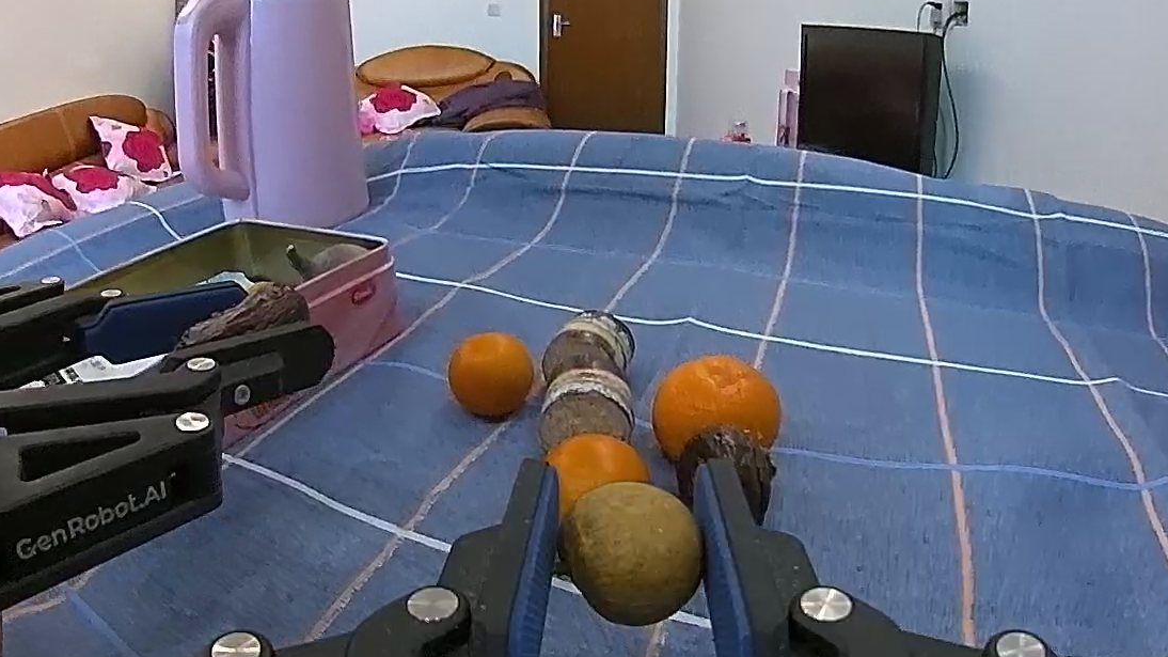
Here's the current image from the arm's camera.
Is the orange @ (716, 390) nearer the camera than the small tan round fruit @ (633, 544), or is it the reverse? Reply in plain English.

The small tan round fruit is in front.

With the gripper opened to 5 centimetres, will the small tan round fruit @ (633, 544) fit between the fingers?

Yes

